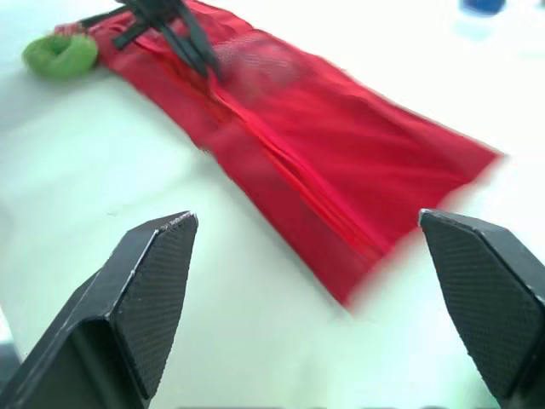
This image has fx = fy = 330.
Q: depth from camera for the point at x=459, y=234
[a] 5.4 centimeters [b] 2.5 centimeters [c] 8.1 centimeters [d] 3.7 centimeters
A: c
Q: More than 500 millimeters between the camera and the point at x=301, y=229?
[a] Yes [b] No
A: b
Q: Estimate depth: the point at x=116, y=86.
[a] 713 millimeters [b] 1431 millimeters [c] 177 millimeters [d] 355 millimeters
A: d
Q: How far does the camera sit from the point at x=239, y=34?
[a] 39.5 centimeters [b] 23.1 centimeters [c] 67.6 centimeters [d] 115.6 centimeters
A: a
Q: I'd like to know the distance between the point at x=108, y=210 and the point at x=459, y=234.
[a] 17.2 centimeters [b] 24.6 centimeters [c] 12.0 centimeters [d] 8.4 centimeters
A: b
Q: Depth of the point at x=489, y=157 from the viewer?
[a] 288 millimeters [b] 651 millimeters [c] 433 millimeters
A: a
